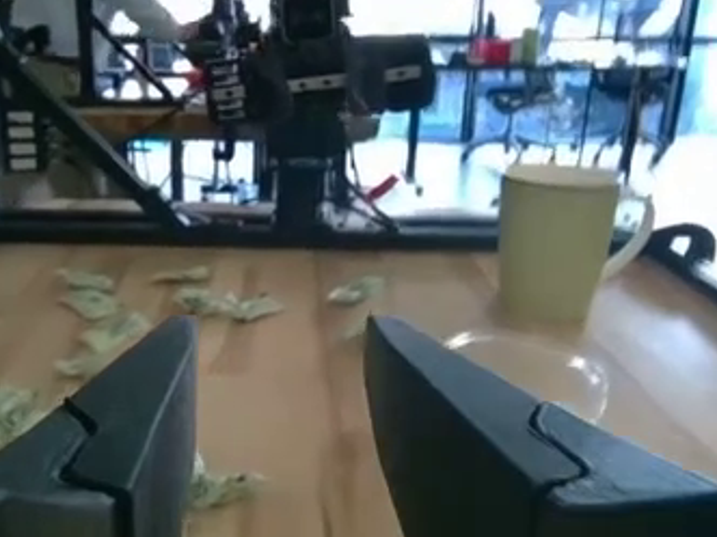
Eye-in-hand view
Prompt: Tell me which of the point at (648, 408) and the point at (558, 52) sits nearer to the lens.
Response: The point at (648, 408)

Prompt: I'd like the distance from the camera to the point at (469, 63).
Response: Around 4.20 meters

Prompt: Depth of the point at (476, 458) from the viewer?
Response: Around 0.08 meters

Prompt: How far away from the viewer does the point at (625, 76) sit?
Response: Around 4.33 meters

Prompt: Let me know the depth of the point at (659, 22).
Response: Around 4.39 meters

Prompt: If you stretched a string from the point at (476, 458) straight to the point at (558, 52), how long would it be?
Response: Around 4.65 meters

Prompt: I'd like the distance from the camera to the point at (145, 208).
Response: Around 0.75 meters

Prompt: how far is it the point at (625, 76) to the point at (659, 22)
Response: Around 0.40 meters

